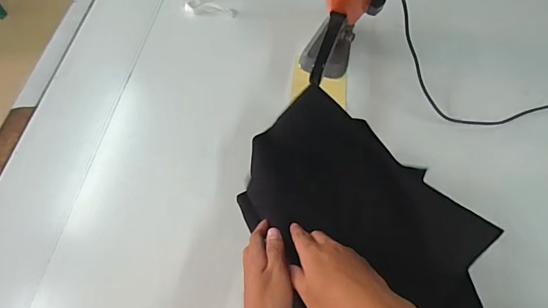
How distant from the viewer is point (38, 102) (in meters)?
0.715

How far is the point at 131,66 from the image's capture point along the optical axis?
0.764 metres

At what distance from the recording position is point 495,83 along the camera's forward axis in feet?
2.463

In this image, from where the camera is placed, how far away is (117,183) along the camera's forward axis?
2.139 feet

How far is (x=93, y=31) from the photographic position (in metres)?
0.786

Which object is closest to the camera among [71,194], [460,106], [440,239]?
[440,239]

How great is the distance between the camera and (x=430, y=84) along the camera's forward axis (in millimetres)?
742

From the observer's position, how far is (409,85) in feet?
2.380

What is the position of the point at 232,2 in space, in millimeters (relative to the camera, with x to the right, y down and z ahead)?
(-95, -345, 841)

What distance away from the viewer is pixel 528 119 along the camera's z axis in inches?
27.74

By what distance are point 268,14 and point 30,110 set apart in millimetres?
525

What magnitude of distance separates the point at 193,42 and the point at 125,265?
46.8 centimetres

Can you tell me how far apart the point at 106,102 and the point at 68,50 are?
0.155m

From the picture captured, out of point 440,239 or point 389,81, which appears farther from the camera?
point 389,81

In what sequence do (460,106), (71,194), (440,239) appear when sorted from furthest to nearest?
1. (460,106)
2. (71,194)
3. (440,239)

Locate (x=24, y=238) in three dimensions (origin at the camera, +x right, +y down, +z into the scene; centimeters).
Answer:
(-40.6, 13.7, 59.7)

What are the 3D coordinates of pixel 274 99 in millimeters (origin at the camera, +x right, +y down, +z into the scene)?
(-1, -108, 735)

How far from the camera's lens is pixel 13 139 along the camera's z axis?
0.673m

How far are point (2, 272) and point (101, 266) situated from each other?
154mm

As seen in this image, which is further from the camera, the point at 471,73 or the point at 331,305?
the point at 471,73

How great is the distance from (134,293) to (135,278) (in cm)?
2.3

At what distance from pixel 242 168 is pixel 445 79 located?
434mm

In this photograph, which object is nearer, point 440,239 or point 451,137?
point 440,239
